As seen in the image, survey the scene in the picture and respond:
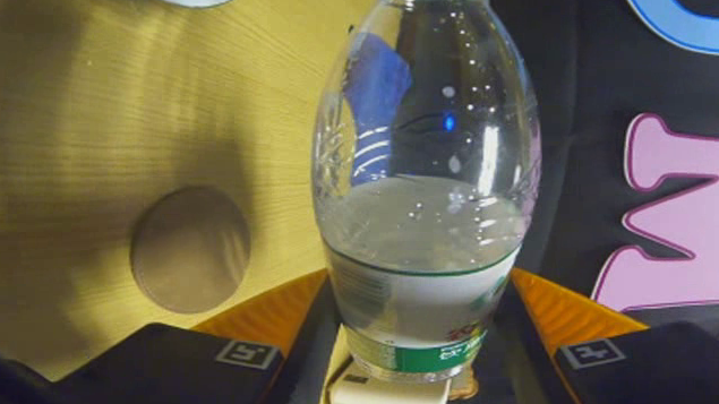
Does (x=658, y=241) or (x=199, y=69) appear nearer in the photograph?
(x=199, y=69)

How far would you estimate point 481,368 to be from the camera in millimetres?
486

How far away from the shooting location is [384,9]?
0.078 meters

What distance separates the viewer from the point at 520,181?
8.6 centimetres

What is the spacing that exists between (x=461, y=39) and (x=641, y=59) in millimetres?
457

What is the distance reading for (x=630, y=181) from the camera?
1.119ft

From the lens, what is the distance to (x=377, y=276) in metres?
0.098

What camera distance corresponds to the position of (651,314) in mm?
329

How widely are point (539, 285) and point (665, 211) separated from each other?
383 millimetres

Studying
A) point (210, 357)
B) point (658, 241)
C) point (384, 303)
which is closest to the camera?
point (210, 357)

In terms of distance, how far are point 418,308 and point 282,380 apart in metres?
0.050

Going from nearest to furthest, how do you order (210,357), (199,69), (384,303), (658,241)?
(210,357) → (384,303) → (199,69) → (658,241)

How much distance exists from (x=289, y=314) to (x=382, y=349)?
0.039 metres

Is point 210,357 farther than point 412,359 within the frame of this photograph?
No

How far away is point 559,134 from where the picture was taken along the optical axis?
39.2cm

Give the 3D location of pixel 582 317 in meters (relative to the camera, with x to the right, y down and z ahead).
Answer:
(0.071, 0.048, 0.090)

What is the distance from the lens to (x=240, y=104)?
0.213m

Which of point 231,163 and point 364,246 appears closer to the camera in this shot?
point 364,246

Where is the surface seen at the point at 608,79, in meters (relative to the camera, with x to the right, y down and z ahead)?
(0.332, -0.180, 0.341)

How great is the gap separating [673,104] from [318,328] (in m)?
0.501

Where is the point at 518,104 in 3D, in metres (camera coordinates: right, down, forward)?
(0.041, -0.028, 0.079)

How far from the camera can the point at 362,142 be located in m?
0.085

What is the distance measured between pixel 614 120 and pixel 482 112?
1.360 ft
